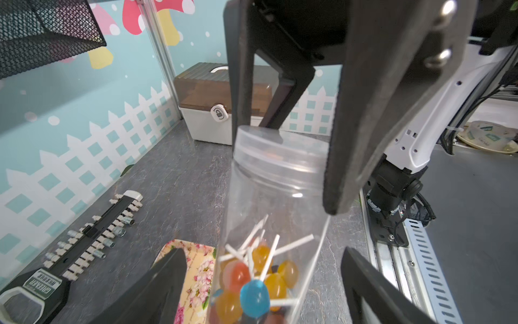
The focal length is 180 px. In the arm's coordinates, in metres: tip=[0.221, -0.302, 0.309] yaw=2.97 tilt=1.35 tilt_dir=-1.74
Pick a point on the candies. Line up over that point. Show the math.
Candies: at (254, 297)
Where the gripper would land: below the picture
Error right in the picture ≈ -0.005 m
Error up in the picture ≈ -0.014 m, ignoring height (the point only appears above the landing spot because of the viewpoint)
Picture right, in the arm's axes = (cos(yaw), sin(yaw)) = (cos(2.97), sin(2.97)) = (-0.985, 0.171)
Picture up, in the arm's axes = (-sin(yaw), cos(yaw)) = (-0.171, -0.985)
Move = error right · picture right + error up · picture up = -0.005 · (-0.985, 0.171) + (-0.014) · (-0.171, -0.985) = (0.007, 0.013) m
Goal = tip + move = (0.221, -0.302) + (0.007, 0.013) = (0.228, -0.289) m
Length of the move = √(0.007² + 0.013²) = 0.015 m
Lined up to begin with (within 0.02 m)? 0.015 < 0.02, so yes
